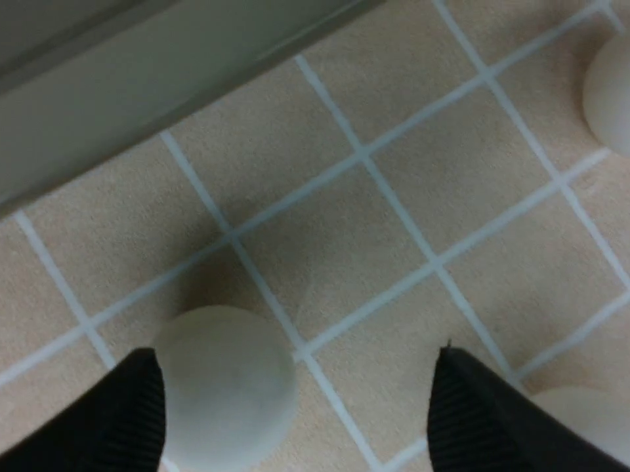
What's the camera depth reading for the point at (336, 78)? Tell me briefly.
The depth is 18.6 cm.

What's the range from the camera to the point at (524, 256)? Tell me briefly.
Depth: 18.5 cm.

how far away is the point at (134, 48) from the camera in this shot
Tell me briefly.
It's 8.3 cm away.

How far apart are the point at (336, 78) and the point at (462, 101) in real space, point to point? Tell me briefly.
Estimated: 4.1 cm.

If I'm looking through this camera, how far away is the point at (583, 154)? Tell me briefly.
I'd say 19.3 cm.

How far does the point at (524, 256) sit from the point at (583, 154)? Tell me briefly.
About 3.9 cm apart.

Can you tell how far the point at (462, 101) is from the camera? Tell me briefly.
Somewhere near 19.1 cm.

Measure the straight-line distance from the point at (134, 48) to the point at (165, 107). Tell me briefly.
It comes to 0.9 cm.

